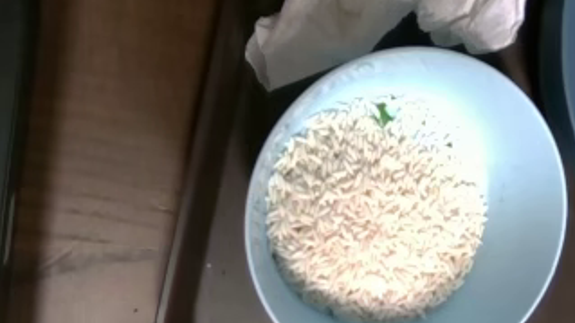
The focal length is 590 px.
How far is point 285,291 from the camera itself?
0.711 feet

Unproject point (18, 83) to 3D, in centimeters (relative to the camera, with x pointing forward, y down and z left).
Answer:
(22.1, -2.7, 9.4)

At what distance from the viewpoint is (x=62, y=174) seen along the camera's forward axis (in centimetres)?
23.1

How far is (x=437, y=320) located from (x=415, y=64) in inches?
4.09

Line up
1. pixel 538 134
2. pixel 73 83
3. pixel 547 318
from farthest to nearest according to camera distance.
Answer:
1. pixel 547 318
2. pixel 73 83
3. pixel 538 134

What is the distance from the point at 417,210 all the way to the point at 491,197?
3.5cm

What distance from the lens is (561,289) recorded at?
0.869 ft

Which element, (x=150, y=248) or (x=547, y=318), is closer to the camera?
(x=150, y=248)

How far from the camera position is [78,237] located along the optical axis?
23.4 centimetres

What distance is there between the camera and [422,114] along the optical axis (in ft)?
0.782

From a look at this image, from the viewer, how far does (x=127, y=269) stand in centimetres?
23.7

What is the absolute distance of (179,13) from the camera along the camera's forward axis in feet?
0.754

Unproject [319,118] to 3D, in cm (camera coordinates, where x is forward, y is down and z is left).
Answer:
(23.0, -1.7, -1.3)

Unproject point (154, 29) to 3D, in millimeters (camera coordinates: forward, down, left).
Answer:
(229, -50, 49)

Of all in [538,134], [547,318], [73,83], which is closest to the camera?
[538,134]

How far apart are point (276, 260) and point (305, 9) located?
0.310ft

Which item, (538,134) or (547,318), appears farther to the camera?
(547,318)

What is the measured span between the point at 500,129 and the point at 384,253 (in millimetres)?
67

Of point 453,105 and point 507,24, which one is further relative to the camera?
point 453,105

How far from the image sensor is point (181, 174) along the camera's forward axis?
23.6 centimetres

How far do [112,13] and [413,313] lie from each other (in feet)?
0.539

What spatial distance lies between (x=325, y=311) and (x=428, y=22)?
0.380ft

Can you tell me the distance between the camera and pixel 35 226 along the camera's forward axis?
0.231 m
